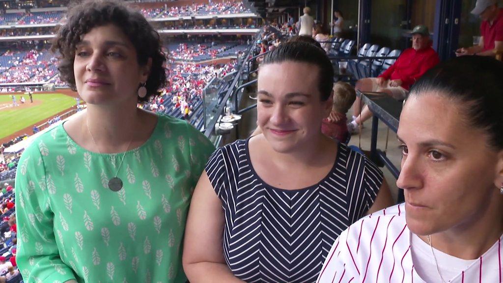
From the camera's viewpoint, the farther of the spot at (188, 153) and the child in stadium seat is the child in stadium seat.
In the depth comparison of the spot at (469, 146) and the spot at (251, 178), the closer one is the spot at (469, 146).
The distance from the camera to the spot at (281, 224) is 233 centimeters.
